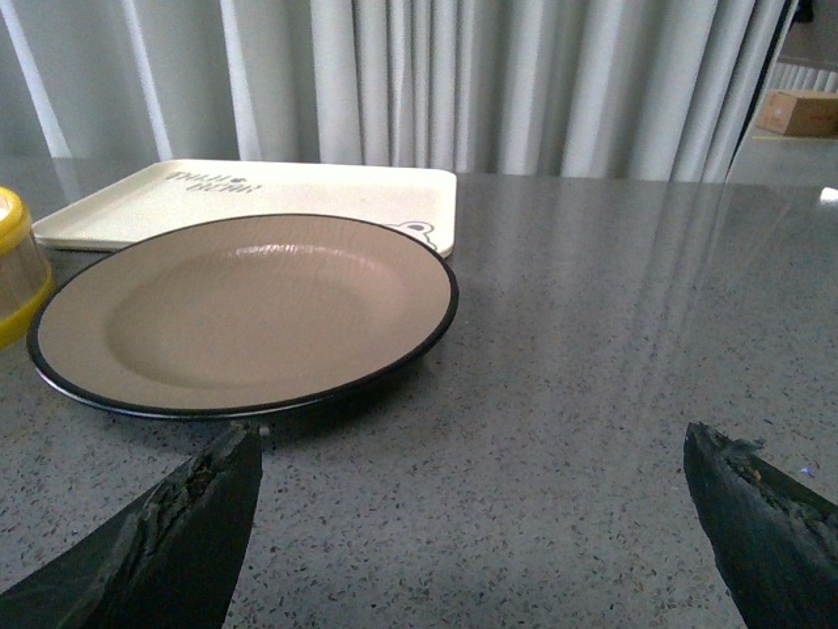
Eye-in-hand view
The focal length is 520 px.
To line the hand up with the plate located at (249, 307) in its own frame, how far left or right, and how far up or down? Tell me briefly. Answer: Shift 0.118 m to the left and 0.090 m down.
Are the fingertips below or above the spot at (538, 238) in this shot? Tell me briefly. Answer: In the shot, the fingertips are below the spot at (538, 238).
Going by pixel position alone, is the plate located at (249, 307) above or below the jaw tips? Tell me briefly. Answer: In the image, the plate located at (249, 307) is above the jaw tips.
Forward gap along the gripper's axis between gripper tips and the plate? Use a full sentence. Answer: Along where the gripper points, the separation between its tips and the plate is 0.217 m.
